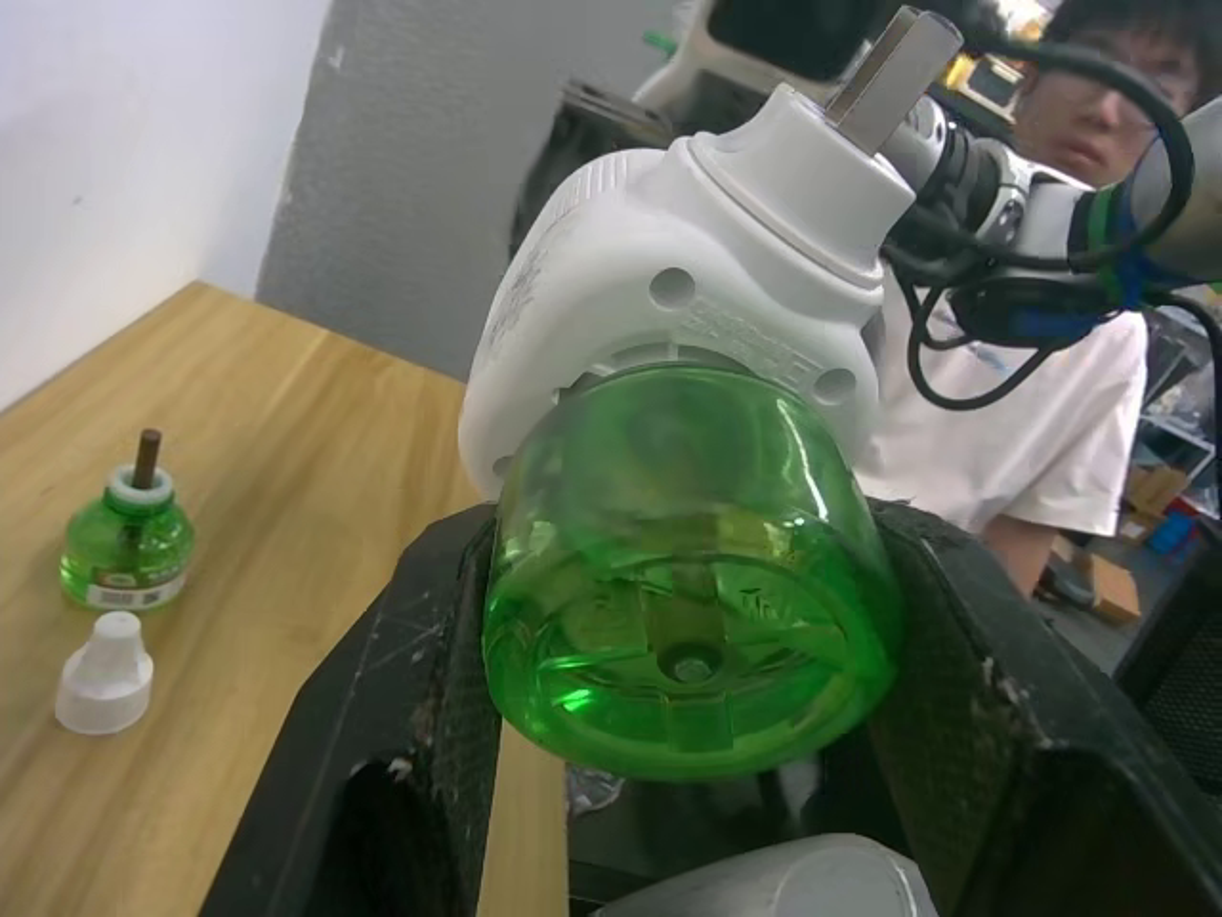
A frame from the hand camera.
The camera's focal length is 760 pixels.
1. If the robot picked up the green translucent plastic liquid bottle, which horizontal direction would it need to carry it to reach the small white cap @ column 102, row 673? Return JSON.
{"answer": "left"}
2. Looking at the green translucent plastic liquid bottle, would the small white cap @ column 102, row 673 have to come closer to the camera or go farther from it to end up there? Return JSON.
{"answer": "closer"}
